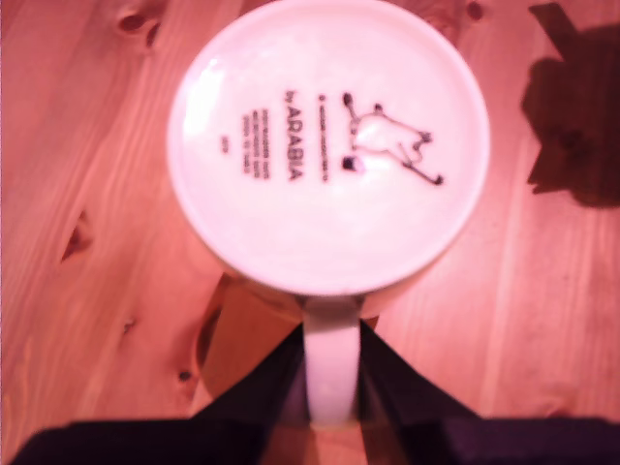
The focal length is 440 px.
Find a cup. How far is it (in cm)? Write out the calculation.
Location: (327, 126)
Endpoints: (224, 262), (483, 103)
Size in the image = √((483 − 224)² + (262 − 103)²) = 304 px
Real size ≈ 6.7 cm
Distance from the camera = focal length × real size / size in the image = 440 × 6.7 / 304 = 9.7 cm
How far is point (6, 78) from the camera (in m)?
0.274
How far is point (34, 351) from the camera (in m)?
0.231
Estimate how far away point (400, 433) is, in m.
0.077
